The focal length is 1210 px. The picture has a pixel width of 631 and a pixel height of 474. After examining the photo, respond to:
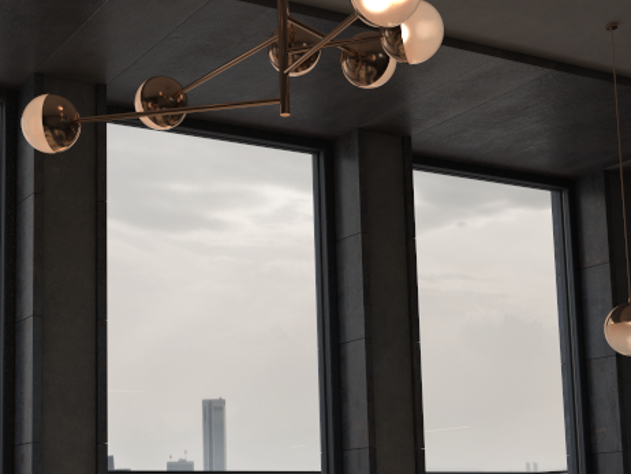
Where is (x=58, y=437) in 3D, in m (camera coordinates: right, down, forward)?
(-1.22, 0.95, 5.58)

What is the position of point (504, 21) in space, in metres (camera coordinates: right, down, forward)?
(0.86, -0.98, 5.68)

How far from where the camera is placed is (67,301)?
5.76 metres

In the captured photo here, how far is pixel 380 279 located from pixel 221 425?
4.05 ft

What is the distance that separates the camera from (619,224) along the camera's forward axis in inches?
313

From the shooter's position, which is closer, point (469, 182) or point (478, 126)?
point (478, 126)

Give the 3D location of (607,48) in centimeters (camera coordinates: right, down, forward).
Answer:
(141, -90, 606)

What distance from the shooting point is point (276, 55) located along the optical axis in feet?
14.3

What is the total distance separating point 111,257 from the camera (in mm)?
6233

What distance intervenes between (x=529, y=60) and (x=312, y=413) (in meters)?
2.21

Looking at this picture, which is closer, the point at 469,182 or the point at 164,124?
the point at 164,124

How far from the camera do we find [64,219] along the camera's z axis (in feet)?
19.2

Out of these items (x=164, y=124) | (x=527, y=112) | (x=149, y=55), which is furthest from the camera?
(x=527, y=112)

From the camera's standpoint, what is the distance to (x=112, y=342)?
613 cm

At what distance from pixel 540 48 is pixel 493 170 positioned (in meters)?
1.82

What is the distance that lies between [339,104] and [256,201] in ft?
2.40

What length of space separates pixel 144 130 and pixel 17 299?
123 cm

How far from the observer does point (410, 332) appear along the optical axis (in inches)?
270

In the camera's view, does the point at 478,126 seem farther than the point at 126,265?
Yes

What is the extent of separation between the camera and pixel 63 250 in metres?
5.81

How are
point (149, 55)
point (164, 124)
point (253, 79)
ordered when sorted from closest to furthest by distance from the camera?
1. point (164, 124)
2. point (149, 55)
3. point (253, 79)

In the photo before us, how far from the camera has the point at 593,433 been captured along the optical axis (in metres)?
7.73

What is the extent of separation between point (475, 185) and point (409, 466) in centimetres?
198
